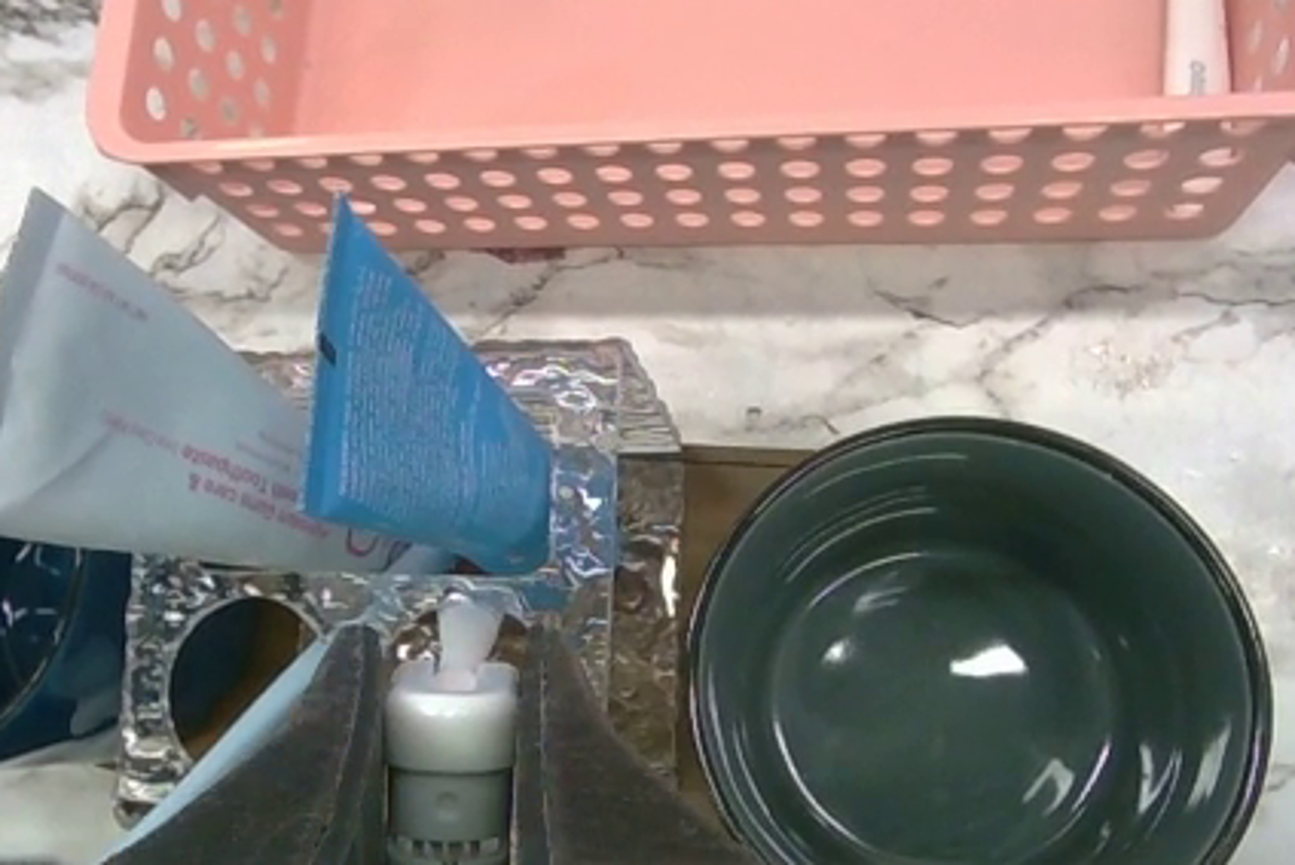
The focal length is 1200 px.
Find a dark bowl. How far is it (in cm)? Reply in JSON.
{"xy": [975, 652], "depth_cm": 27.0}
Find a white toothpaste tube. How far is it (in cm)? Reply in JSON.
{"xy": [114, 429], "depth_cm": 18.6}
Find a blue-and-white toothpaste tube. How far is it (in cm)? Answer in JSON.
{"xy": [426, 453], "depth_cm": 18.2}
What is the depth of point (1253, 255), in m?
0.30
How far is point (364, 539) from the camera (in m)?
0.24
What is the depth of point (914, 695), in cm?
27.2
